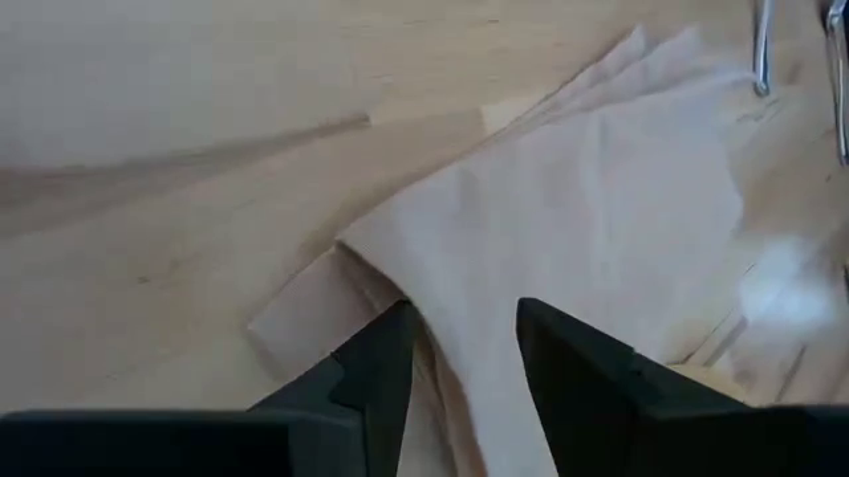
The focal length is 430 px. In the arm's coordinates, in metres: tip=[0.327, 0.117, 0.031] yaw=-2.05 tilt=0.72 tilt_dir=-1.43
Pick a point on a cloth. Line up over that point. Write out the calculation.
Cloth: pixel (579, 217)
Where the gripper would land: (396, 306)
Error right in the picture ≈ 0.090 m
Error up in the picture ≈ 0.033 m
Picture right, in the arm's axes = (cos(yaw), sin(yaw)) = (cos(-2.05), sin(-2.05)) = (-0.461, -0.887)
Picture up, in the arm's axes = (-sin(yaw), cos(yaw)) = (0.887, -0.461)
Move = error right * picture right + error up * picture up = 0.090 * (-0.461, -0.887) + 0.033 * (0.887, -0.461) = (-0.012, -0.095) m
Goal = tip + move = (0.327, 0.117) + (-0.012, -0.095) = (0.315, 0.022) m
Length of the move = sqrt((-0.012)^2 + (-0.095)^2) = 0.096 m
Lined up already (within 0.02 m)? 0.096 >= 0.02, so no
